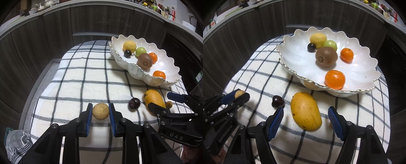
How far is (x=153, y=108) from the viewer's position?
0.383ft

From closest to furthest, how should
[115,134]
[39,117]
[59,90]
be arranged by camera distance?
1. [115,134]
2. [39,117]
3. [59,90]

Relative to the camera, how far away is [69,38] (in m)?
0.687

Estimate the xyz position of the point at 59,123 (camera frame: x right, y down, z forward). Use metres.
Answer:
(-0.084, 0.077, 0.129)

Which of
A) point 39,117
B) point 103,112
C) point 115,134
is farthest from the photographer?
point 39,117

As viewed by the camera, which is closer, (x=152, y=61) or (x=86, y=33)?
(x=152, y=61)

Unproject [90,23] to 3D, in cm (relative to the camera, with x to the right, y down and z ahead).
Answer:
(-9.2, -60.0, 56.4)

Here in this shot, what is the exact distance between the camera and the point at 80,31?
24.91 inches

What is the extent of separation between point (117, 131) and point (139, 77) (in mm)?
144

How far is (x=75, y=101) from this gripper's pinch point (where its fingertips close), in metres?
0.064

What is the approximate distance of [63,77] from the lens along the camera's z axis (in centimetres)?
20.3

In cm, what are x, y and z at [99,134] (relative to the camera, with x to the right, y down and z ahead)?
(-0.2, 9.1, 12.5)

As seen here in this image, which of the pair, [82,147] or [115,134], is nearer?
[115,134]

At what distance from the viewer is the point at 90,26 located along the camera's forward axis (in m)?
0.591

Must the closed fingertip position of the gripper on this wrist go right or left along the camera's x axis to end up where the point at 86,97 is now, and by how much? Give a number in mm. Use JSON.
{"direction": "left", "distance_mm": 31}

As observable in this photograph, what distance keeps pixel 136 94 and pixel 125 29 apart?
71.3 centimetres

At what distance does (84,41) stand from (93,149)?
0.876 meters

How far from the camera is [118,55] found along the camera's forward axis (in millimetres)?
170

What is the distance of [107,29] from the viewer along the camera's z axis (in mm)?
604

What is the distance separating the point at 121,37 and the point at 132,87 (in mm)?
223

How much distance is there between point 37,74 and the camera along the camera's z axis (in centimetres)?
67.6

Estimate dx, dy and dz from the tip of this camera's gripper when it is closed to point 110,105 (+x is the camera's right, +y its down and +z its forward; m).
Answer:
(0.014, -0.006, -0.023)

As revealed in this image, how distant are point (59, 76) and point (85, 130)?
0.632ft

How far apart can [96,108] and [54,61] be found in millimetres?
1153

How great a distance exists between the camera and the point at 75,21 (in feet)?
1.762

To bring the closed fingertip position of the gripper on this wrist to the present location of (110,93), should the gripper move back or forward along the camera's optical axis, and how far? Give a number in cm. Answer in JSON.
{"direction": "forward", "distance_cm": 5.2}

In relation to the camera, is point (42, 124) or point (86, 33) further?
point (86, 33)
